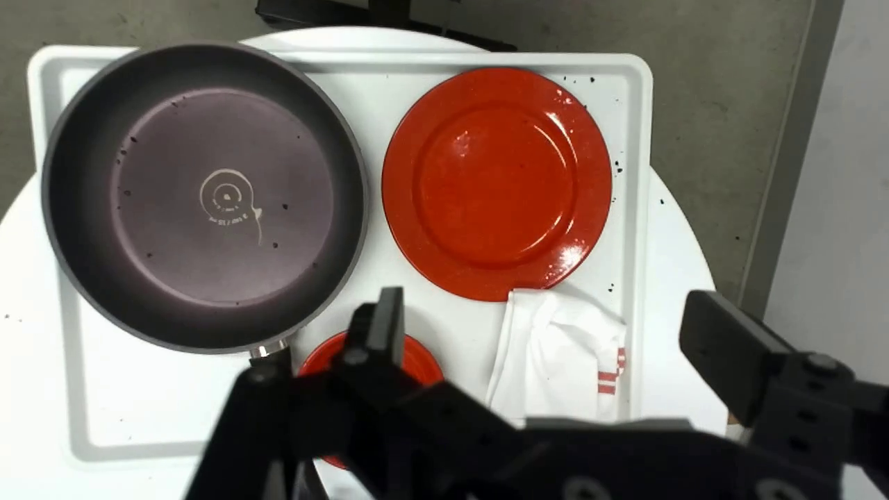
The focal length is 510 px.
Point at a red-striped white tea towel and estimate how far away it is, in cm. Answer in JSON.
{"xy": [562, 357], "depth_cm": 56.7}
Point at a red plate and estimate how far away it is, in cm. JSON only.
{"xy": [496, 183], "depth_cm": 57.0}
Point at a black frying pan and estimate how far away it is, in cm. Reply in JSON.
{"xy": [222, 194], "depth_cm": 55.3}
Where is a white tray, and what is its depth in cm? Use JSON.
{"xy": [153, 406], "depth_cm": 58.1}
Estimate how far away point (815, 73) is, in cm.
131.0
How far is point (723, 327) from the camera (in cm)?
14.1
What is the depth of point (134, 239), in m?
0.550
